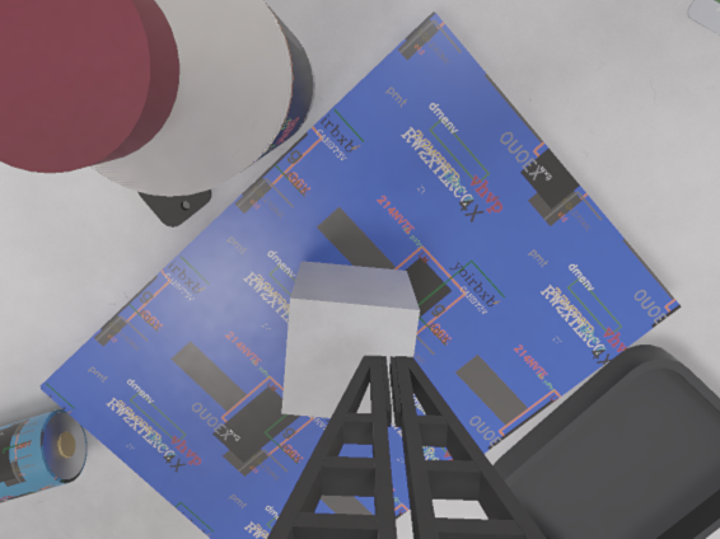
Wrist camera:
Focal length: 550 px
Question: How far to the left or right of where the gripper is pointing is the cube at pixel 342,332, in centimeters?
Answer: left: 1.3 centimeters

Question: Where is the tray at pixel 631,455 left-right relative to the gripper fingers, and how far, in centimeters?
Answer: right: 12.3 centimeters

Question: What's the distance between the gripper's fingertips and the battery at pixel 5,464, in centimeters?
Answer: 19.1 centimeters

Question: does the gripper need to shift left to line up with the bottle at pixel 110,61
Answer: yes

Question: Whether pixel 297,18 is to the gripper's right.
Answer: no

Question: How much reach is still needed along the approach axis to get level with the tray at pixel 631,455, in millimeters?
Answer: 89 millimeters

